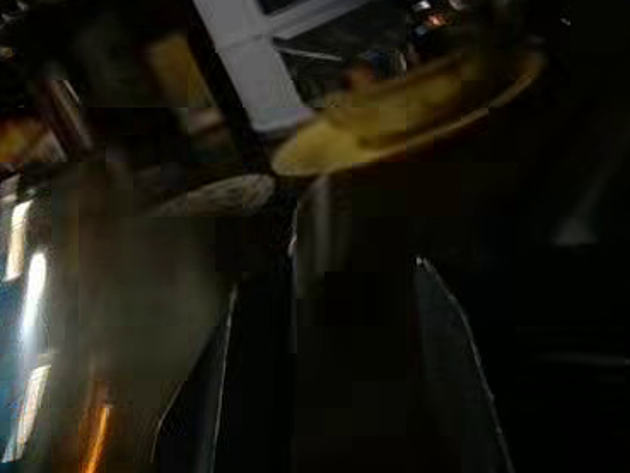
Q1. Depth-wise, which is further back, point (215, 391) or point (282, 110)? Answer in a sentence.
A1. Ranking point (215, 391) and point (282, 110) by depth, the farther comes out as point (282, 110).

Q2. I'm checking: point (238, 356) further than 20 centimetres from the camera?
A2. No.

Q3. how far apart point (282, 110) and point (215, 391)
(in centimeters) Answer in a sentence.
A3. The 3D distance between point (282, 110) and point (215, 391) comes to 65.0 centimetres.

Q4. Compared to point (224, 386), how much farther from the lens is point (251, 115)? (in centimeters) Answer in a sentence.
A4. Point (251, 115) is more remote from the camera than point (224, 386) by 66.0 centimetres.

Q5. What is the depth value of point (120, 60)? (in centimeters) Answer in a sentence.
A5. In this image, the depth of point (120, 60) is roughly 99.6 centimetres.

